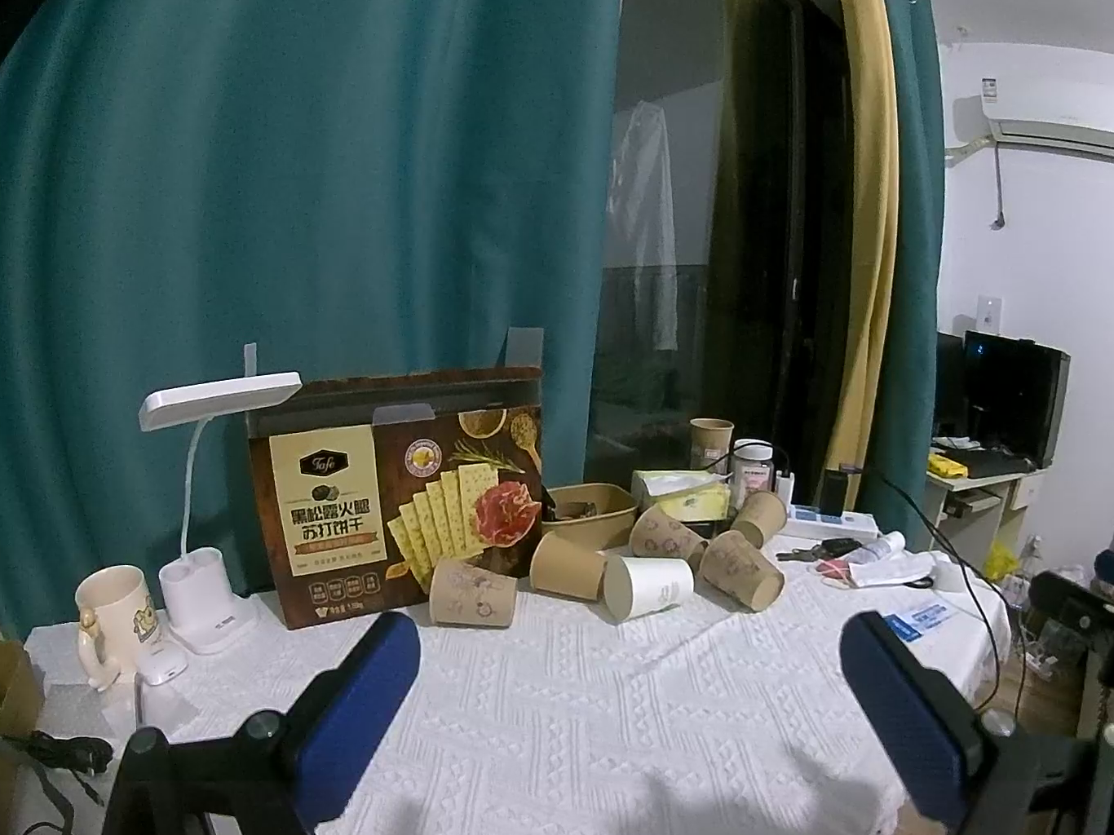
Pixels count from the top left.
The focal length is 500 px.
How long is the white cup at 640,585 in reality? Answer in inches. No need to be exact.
I'd put the white cup at 640,585 at 4 in.

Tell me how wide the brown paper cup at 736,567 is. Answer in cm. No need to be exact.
About 6 cm, judging by the image.

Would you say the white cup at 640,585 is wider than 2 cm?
Yes

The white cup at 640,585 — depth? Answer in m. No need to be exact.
I'd say 0.52 m.

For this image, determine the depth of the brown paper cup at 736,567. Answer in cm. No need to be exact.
57 cm from the camera.

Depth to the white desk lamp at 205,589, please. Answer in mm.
Somewhere near 395 mm.

